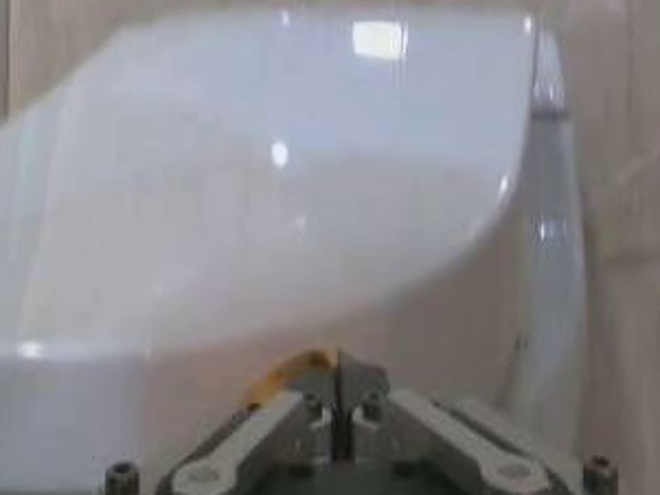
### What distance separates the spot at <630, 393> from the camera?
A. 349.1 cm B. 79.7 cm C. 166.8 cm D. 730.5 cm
B

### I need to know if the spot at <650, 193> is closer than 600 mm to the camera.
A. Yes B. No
B

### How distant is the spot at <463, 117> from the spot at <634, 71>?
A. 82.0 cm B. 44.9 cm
B

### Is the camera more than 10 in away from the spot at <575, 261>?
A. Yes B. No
A

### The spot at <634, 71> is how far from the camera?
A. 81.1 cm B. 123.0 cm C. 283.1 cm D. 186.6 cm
A

